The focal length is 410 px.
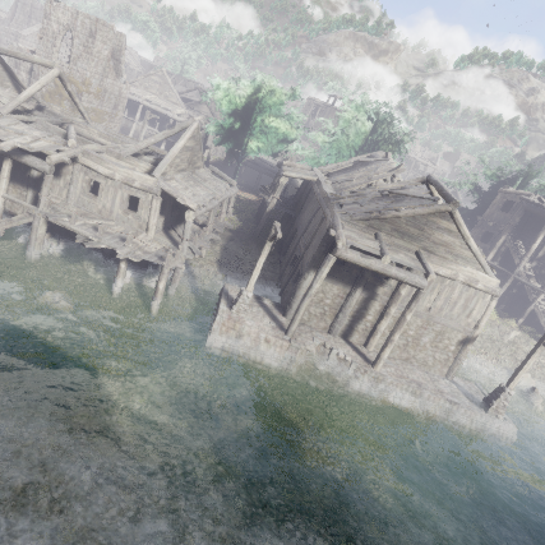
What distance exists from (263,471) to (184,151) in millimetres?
17641

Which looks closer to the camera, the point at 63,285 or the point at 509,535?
the point at 509,535

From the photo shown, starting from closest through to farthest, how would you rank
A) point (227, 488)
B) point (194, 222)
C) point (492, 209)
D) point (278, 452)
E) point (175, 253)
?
point (227, 488) → point (278, 452) → point (175, 253) → point (194, 222) → point (492, 209)

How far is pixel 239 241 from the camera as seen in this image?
30.0m

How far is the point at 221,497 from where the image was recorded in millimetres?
11841

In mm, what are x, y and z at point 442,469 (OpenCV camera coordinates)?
(6904, 8115, 17469)

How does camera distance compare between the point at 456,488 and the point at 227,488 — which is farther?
the point at 456,488

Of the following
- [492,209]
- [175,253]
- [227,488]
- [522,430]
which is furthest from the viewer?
[492,209]

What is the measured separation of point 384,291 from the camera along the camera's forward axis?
21.7 meters

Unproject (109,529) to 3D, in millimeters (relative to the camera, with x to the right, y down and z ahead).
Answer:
(-4002, 6249, 9574)

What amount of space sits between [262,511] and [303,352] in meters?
8.64

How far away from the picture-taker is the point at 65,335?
52.0ft

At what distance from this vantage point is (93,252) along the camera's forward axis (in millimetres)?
22131

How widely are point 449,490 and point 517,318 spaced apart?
69.0 ft

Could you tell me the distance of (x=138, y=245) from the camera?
20166 millimetres

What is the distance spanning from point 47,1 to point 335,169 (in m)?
28.0

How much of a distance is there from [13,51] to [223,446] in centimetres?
2640

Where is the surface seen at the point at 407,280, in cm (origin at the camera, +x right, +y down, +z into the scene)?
(602, 36, 1910)

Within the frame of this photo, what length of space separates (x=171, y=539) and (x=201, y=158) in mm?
22487

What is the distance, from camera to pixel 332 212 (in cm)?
2135

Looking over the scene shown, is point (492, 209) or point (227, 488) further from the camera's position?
point (492, 209)

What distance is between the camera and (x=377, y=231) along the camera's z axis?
20.6 m

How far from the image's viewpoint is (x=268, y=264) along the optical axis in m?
29.3
